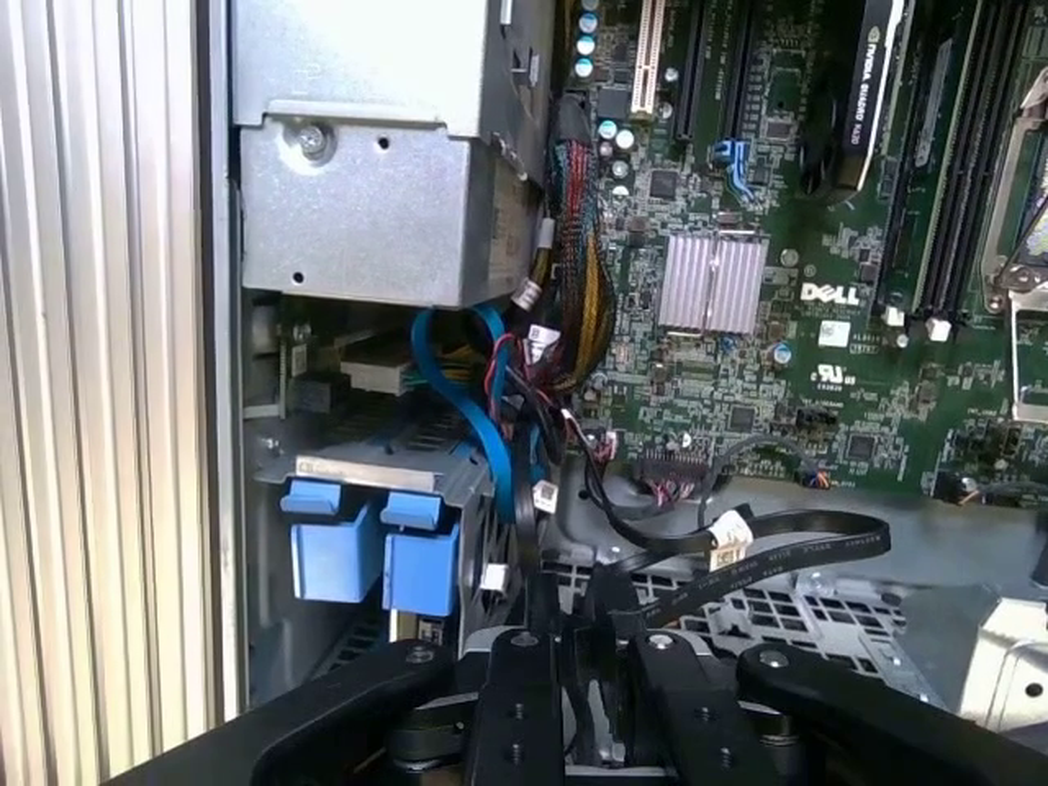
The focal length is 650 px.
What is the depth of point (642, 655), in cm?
10.5
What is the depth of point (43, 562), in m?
0.401
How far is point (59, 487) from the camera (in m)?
0.389
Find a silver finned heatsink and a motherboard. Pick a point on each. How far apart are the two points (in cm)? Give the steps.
Silver finned heatsink: at (714, 274), depth ≈ 29.2 cm
Motherboard: at (816, 295), depth ≈ 29.5 cm
Offset in the image plane ≈ 4.9 cm
Depth offset = 29.5 - 29.2 = 0.3 cm
Total distance = √(offset in the image plane² + depth offset²) = √(4.9² + 0.3²) = 4.9 cm
